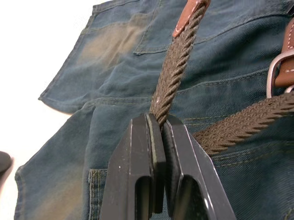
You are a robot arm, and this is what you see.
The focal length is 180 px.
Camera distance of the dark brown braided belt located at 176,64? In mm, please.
88
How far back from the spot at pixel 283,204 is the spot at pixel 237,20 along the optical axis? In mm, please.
95
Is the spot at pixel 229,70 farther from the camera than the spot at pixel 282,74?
yes
